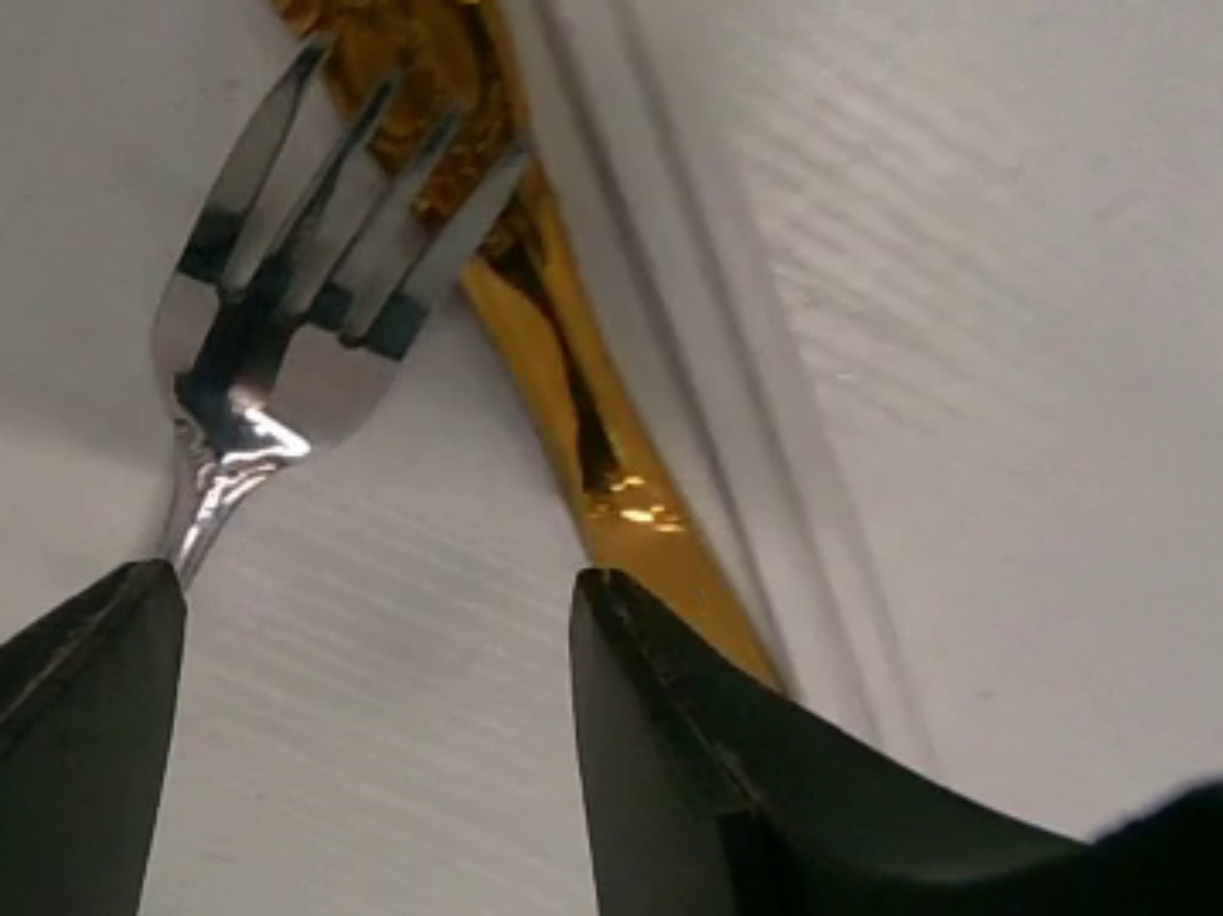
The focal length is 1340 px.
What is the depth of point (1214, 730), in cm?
18.0
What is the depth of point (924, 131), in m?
0.132
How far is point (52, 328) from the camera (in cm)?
15.4
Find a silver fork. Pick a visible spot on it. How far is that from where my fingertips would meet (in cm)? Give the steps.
Where the fingertips would meet: at (369, 599), depth: about 14.9 cm
Silver fork: at (277, 355), depth: about 15.3 cm
Forward = object depth - fingertip depth = 15.3 - 14.9 = 0.4 cm
Right of the fingertips: about -1.1 cm
Down from the fingertips: about -2.7 cm
Straight-line distance = sqrt(forward^2 + right^2 + down^2) = sqrt(0.4^2 + (-1.1)^2 + (-2.7)^2) = 2.9 cm
